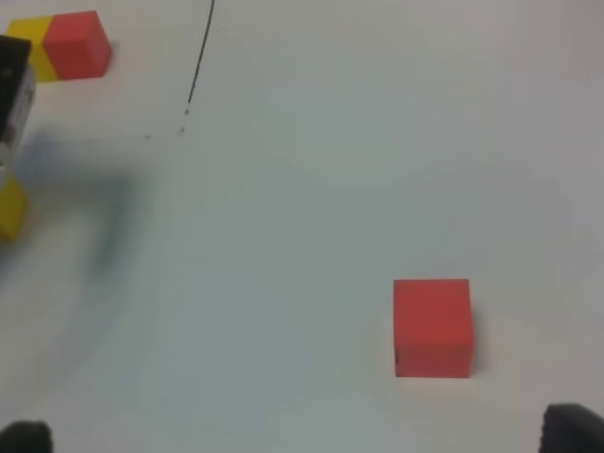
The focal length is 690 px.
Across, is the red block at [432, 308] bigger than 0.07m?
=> no
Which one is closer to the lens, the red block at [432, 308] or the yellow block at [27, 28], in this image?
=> the red block
